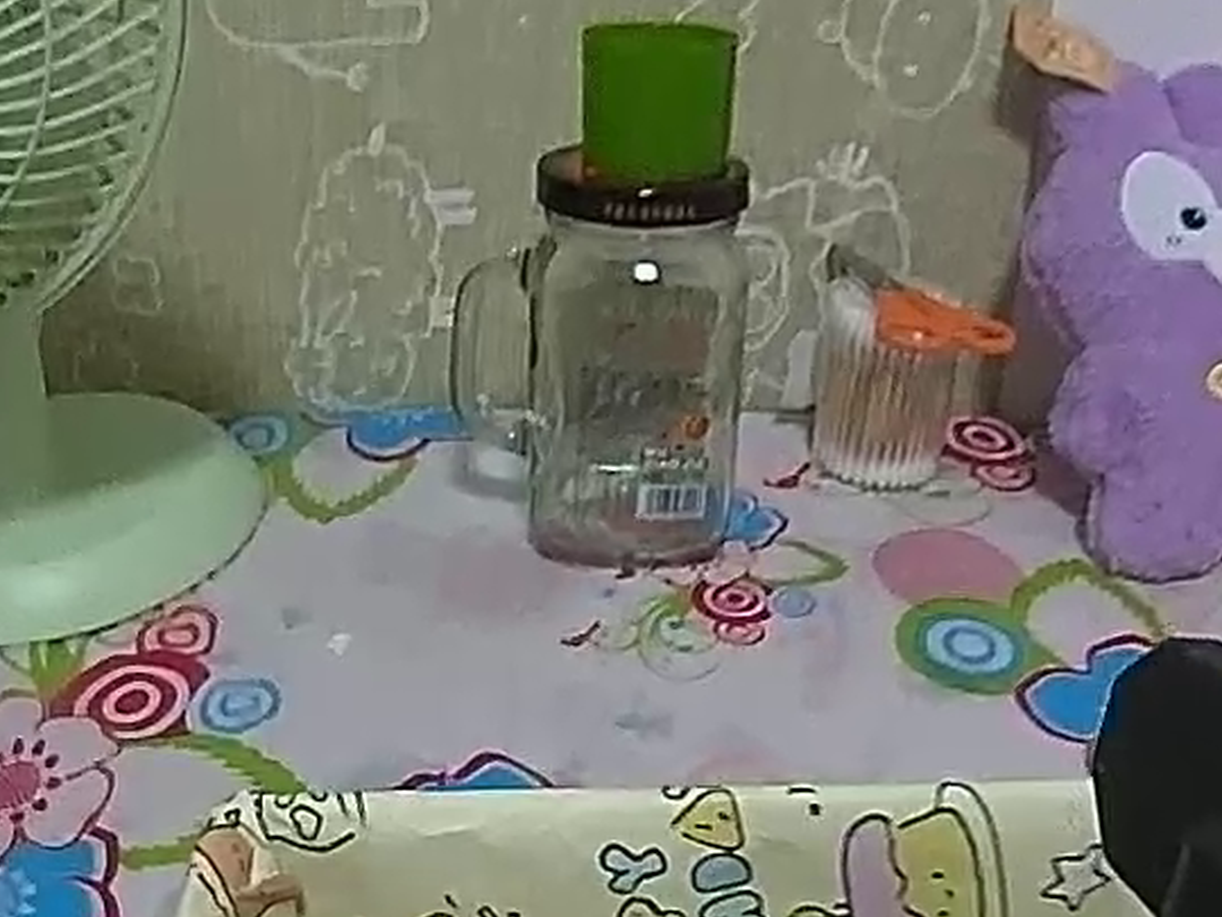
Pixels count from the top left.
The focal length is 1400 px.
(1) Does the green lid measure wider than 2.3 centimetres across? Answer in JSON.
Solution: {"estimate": true}
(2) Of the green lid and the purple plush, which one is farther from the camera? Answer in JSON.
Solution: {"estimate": "purple plush"}
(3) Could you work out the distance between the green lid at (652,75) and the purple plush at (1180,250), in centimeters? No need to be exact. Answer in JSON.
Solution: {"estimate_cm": 22}
